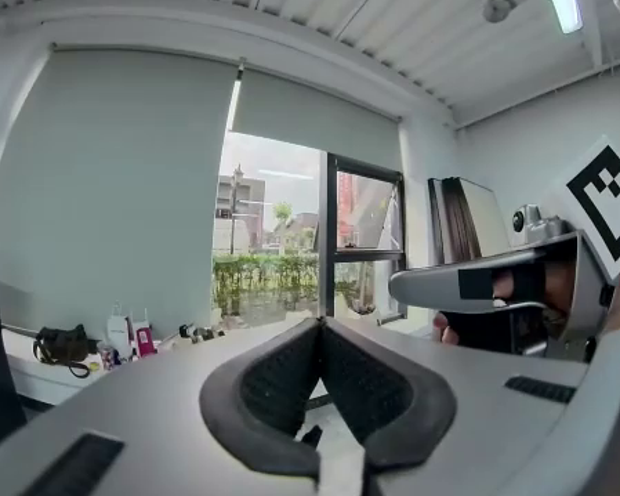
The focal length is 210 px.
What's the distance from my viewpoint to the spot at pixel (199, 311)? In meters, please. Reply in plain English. Seen from the camera, the spot at pixel (199, 311) lies at a depth of 1.272 meters.
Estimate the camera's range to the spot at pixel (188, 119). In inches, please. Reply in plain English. The spot at pixel (188, 119) lies at roughly 45.6 inches from the camera.
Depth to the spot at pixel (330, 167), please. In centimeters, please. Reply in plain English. The camera is separated from the spot at pixel (330, 167) by 168.4 centimeters.
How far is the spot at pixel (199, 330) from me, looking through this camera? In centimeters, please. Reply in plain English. The distance between the lens and the spot at pixel (199, 330) is 120.8 centimeters.
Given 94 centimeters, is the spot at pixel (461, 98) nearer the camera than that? No
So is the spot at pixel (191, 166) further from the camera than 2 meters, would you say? No
